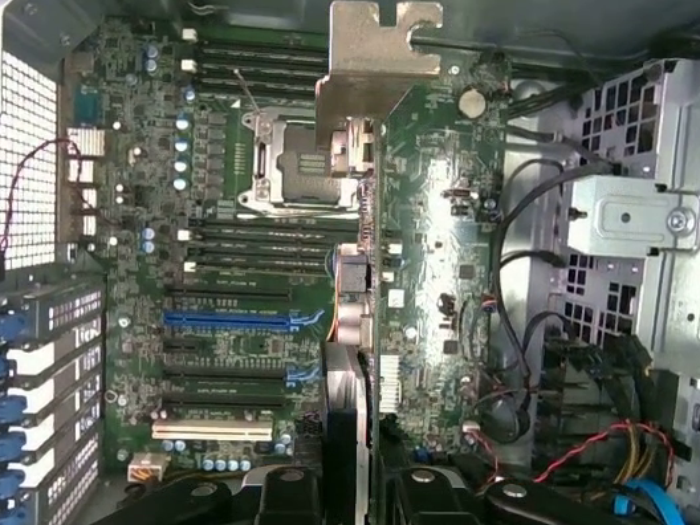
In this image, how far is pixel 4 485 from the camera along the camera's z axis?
24.8 cm

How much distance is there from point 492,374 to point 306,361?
0.144 metres

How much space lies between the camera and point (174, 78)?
1.175ft

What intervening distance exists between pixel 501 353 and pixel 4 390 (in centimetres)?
33.6

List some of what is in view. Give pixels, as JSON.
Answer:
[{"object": "gpu", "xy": [353, 350]}]

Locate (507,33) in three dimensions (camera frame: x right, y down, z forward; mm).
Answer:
(106, -154, 360)

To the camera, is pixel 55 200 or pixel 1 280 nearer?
pixel 1 280

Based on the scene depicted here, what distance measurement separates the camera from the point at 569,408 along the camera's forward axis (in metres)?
0.338

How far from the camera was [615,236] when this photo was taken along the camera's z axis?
12.81 inches

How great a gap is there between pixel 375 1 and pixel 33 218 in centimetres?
23.9

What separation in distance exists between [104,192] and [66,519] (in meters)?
0.211

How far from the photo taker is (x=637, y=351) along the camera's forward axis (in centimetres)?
31.9

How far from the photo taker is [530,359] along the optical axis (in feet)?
1.334

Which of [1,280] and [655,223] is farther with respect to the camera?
[655,223]

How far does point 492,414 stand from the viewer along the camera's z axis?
40.7cm

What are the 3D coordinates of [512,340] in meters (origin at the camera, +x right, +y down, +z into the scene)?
(0.119, 0.057, 0.388)

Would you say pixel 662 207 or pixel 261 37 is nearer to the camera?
pixel 662 207

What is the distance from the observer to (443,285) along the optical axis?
1.298 ft
